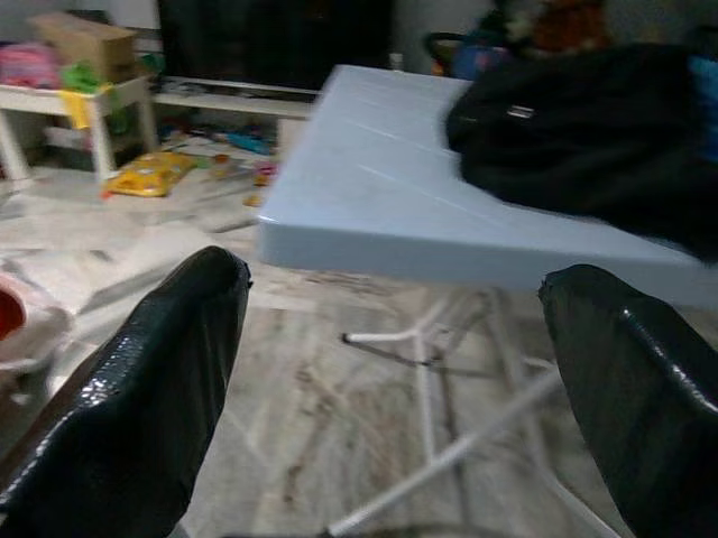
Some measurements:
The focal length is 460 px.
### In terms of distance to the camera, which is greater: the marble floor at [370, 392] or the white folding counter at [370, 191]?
The marble floor

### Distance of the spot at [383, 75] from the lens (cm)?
91.5cm

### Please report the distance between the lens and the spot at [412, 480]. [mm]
779mm

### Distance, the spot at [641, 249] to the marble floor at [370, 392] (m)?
0.778m

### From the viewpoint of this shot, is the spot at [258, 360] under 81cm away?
No

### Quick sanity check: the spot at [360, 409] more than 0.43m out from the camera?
Yes

